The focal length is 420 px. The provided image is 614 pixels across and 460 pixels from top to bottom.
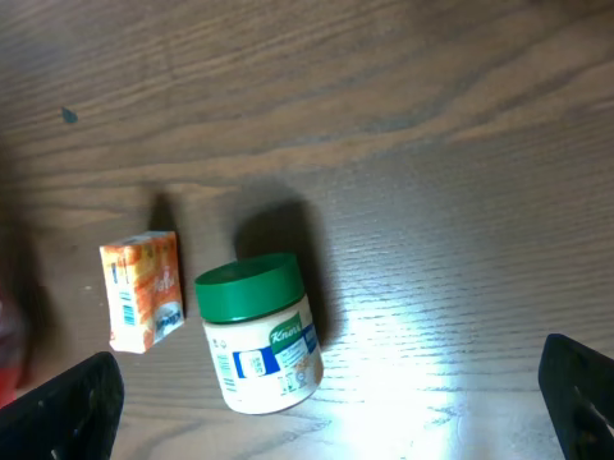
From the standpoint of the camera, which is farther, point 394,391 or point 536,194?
point 394,391

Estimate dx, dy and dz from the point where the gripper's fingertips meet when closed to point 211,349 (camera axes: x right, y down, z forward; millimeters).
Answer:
(-59, 36, 152)

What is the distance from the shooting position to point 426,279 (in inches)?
10.27

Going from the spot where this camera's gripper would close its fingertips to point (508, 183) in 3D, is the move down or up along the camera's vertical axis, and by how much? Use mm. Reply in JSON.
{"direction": "up", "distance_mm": 61}

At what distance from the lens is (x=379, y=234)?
0.264 metres

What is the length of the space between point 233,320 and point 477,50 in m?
0.203

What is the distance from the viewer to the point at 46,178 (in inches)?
13.35

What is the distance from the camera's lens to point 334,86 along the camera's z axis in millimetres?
254

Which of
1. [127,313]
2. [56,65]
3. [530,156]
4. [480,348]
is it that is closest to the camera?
[530,156]

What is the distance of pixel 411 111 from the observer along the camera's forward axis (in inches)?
9.58

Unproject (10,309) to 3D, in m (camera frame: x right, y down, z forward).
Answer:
(-0.254, 0.069, 0.361)

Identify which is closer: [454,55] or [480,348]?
[454,55]

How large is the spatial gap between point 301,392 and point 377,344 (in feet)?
0.218

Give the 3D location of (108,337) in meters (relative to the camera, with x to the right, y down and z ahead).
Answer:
(-0.167, 0.091, 0.354)

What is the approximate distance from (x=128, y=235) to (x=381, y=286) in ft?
0.649

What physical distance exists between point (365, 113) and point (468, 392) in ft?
0.630

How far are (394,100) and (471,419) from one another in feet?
0.697

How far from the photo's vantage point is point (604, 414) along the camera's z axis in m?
0.073

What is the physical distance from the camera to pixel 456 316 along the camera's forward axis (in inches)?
10.22

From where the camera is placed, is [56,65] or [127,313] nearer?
[127,313]

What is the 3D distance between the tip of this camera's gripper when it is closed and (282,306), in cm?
14.3

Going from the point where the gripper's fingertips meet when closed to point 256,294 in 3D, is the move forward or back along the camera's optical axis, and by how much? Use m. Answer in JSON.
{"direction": "forward", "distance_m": 0.137}

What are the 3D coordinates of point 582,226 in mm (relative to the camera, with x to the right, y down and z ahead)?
(155, -2, 227)

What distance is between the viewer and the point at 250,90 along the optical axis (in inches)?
10.69

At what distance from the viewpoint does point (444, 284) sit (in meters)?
0.258

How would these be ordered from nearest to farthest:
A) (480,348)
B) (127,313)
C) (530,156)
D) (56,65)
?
1. (530,156)
2. (480,348)
3. (127,313)
4. (56,65)

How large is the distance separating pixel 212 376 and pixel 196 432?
0.058m
